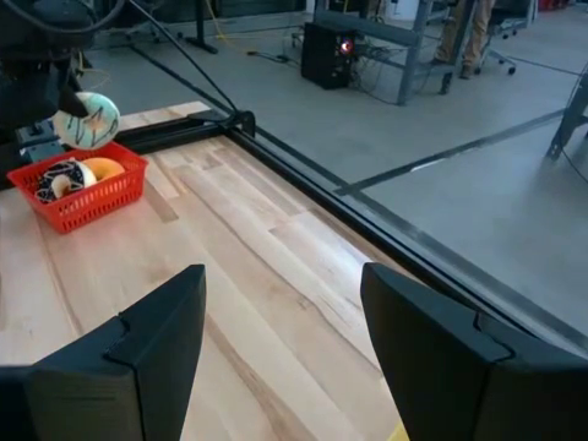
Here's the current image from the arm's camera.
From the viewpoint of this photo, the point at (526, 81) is four hundred eight centimetres away.
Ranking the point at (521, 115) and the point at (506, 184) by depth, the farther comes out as the point at (521, 115).
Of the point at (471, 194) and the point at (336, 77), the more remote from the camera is the point at (336, 77).
